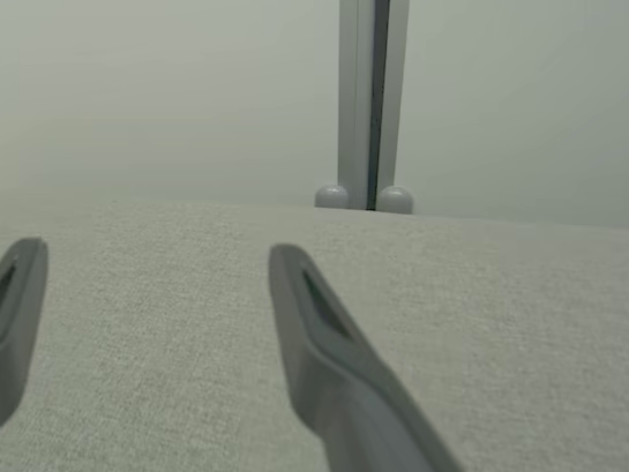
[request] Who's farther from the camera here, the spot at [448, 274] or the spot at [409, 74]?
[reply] The spot at [409, 74], I'd say.
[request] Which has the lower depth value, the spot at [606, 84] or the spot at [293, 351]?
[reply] The spot at [293, 351] is nearer the lens.
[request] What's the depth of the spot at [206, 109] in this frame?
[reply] It's about 678 millimeters away.
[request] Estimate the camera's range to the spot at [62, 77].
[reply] It's roughly 683 millimeters from the lens.
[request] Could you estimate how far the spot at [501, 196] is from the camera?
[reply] Its depth is about 681 millimeters.
